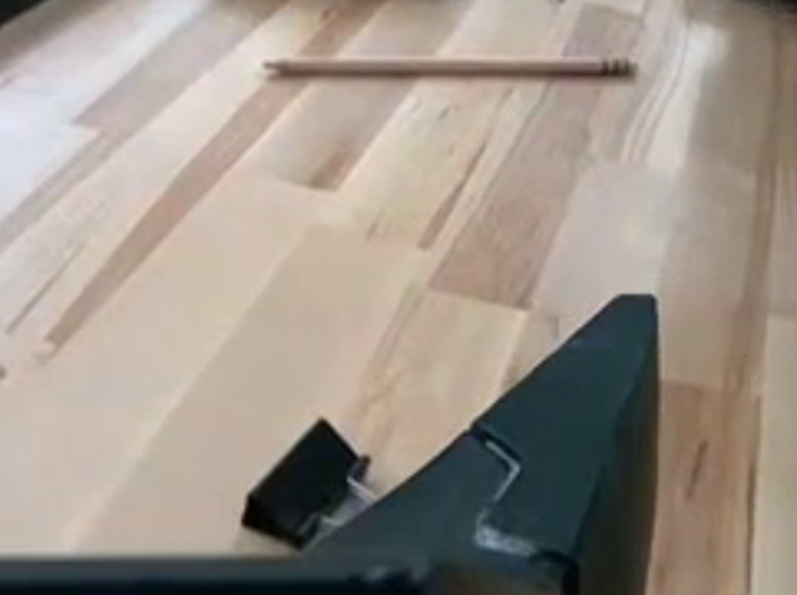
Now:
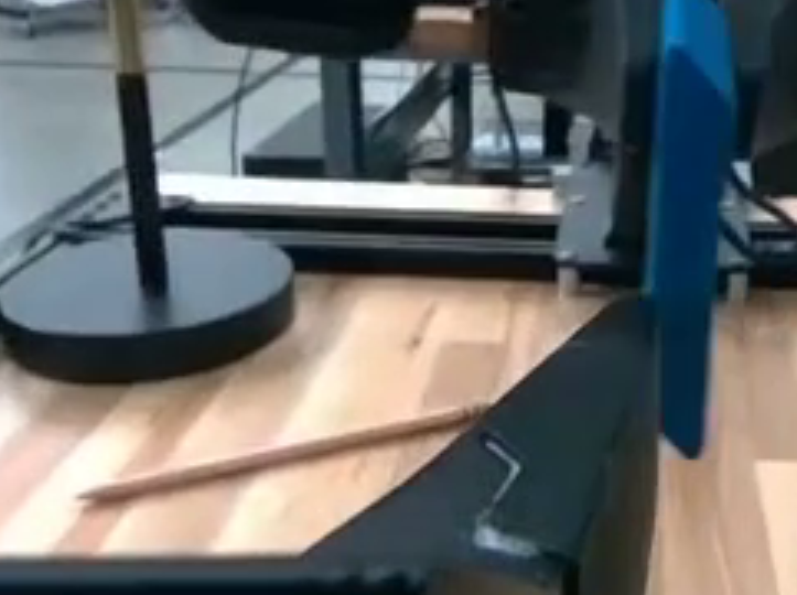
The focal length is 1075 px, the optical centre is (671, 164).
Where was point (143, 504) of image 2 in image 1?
[320, 82]
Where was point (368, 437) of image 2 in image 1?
[517, 68]
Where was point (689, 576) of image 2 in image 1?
[795, 235]
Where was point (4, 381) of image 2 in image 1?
out of view
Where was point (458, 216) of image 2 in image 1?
out of view
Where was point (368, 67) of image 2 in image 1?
out of view
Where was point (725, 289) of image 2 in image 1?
out of view
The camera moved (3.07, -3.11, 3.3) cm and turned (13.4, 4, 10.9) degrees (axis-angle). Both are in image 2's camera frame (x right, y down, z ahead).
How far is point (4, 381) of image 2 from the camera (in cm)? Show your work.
Same point in image 1: out of view, so can't triangulate
Estimated depth ≈ 54.1 cm
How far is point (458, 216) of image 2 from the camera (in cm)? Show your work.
Same point in image 1: out of view, so can't triangulate
Estimated depth ≈ 74.8 cm
